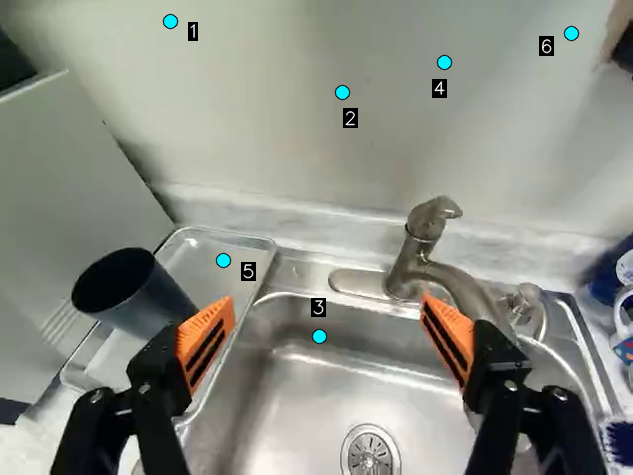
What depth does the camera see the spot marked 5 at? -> 49.3 cm
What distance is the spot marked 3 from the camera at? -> 53.3 cm
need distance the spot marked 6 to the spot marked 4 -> 12.0 cm
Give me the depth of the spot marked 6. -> 22.1 cm
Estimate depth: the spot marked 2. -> 31.0 cm
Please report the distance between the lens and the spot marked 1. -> 28.7 cm
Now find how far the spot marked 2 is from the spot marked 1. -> 23.2 cm
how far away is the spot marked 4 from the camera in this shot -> 26.5 cm
